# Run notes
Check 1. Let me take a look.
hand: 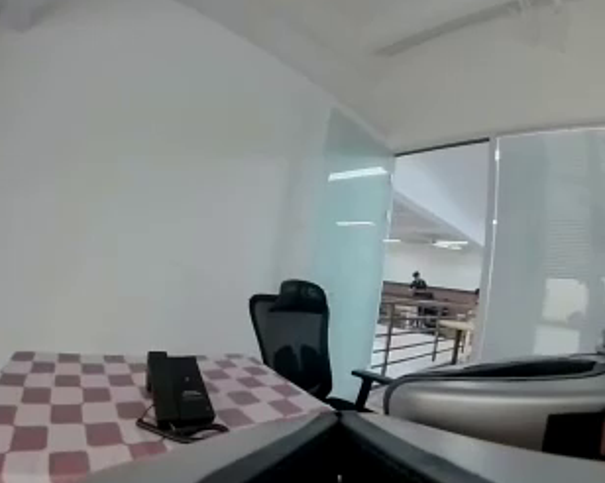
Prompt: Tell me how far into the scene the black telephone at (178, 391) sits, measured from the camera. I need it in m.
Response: ~0.58 metres

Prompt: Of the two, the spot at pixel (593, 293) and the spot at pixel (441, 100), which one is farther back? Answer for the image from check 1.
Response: The spot at pixel (441, 100)

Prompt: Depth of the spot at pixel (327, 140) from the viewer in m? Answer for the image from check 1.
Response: ~2.15 metres

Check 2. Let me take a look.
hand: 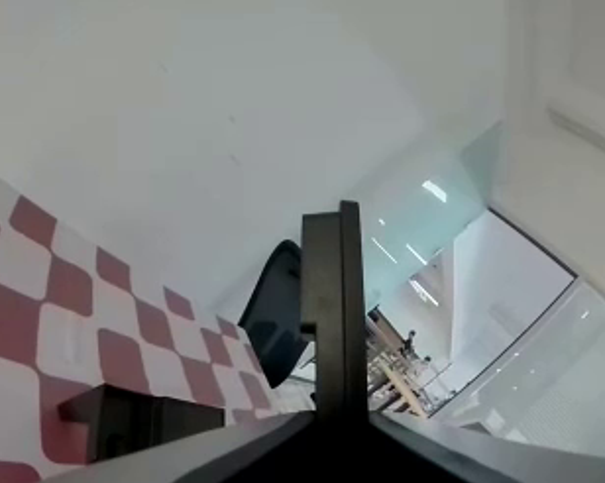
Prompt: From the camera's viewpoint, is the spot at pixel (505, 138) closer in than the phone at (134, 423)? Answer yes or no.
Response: No

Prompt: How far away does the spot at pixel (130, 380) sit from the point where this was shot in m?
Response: ~0.31 metres

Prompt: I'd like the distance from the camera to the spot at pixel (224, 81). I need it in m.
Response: ~0.89 metres

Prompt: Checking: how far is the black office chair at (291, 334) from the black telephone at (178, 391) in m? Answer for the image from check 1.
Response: ~0.99 metres

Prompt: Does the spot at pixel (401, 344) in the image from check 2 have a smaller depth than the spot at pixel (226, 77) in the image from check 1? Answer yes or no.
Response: No

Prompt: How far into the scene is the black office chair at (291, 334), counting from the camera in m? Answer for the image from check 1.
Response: ~1.53 metres

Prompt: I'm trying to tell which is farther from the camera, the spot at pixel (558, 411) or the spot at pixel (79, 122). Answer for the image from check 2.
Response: The spot at pixel (558, 411)

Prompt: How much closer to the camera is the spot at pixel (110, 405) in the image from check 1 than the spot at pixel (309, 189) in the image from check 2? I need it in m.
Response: 0.75 metres

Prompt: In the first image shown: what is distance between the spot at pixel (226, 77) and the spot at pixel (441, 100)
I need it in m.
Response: ~1.77 metres

